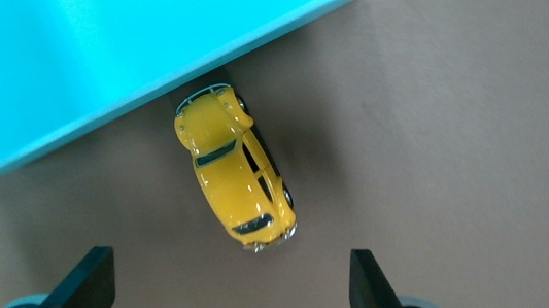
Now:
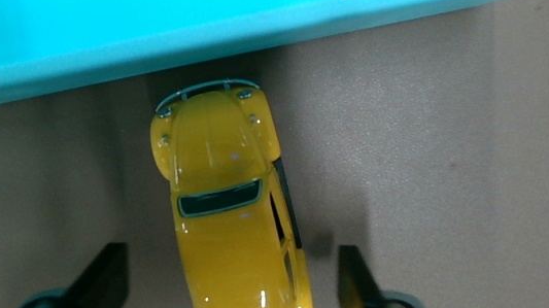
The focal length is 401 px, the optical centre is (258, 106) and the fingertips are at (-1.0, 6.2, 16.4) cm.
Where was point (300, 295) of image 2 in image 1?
[277, 201]
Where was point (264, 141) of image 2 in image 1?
[234, 117]
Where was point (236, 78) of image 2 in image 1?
[216, 83]
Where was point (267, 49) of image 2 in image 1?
[226, 64]
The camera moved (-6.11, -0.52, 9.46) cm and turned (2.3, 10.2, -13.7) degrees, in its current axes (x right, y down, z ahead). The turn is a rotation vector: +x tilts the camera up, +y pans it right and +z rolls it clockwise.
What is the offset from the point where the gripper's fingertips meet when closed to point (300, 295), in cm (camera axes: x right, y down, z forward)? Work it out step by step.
In image 1: (277, 201)
Lens distortion: small
Corrected for the turn = (277, 201) rotated by (-2.3, -10.2, 13.7) degrees = (180, 213)
Disparity in x = 180 - 300 = -120 px
Pixels from centre = 180 - 258 = -78 px
Depth = (focal length * move right - pixels from centre * move ahead) / disparity = (401 * (-6.11) - (-78) * 9.46) / (-120) = (-2450.11 - (-737.88)) / (-120) = -1712.23 / (-120) = 14.3 cm
Right of the camera = (x - centre x) * depth / focal length = (300 - 258) * 14.3 / 401 = 1.5 cm
Down from the camera = (y - centre y) * depth / focal length = (295 - 106) * 14.3 / 401 = 6.7 cm
From the fingertips = (right, down, depth) - fingertips = (1.5, 6.7, 14.3) - (-1.0, 6.2, 16.4) = (2.5, 0.5, -2.1) cm
Is that point where the fingertips would close? maybe
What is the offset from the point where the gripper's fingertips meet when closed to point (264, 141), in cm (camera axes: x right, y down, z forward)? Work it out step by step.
In image 1: (234, 117)
Lens distortion: small
Corrected for the turn = (234, 117) rotated by (-2.3, -10.2, 13.7) degrees = (157, 119)
Disparity in x = 157 - 264 = -107 px
Pixels from centre = 157 - 258 = -101 px
Depth = (focal length * move right - pixels from centre * move ahead) / disparity = (401 * (-6.11) - (-101) * 9.46) / (-107) = (-2450.11 - (-955.46)) / (-107) = -1494.65 / (-107) = 14.0 cm
Right of the camera = (x - centre x) * depth / focal length = (264 - 258) * 14.0 / 401 = 0.2 cm
Down from the camera = (y - centre y) * depth / focal length = (141 - 106) * 14.0 / 401 = 1.2 cm
From the fingertips = (right, down, depth) - fingertips = (0.2, 1.2, 14.0) - (-1.0, 6.2, 16.4) = (1.2, -5.0, -2.4) cm
Is that point where the fingertips would close? no
